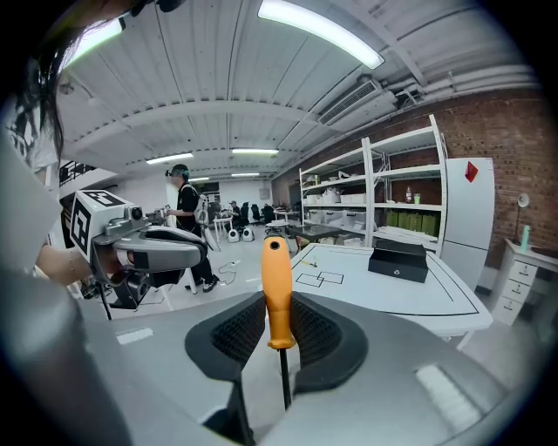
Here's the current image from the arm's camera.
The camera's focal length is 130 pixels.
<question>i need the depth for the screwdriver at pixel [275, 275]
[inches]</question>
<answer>4.3 in</answer>
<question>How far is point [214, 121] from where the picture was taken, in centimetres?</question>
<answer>223.0 cm</answer>
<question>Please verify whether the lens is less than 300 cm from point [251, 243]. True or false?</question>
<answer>False</answer>
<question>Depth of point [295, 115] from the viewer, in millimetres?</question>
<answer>2114 mm</answer>
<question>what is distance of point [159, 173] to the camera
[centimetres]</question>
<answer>403.5 cm</answer>
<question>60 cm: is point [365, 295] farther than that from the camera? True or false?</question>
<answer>False</answer>
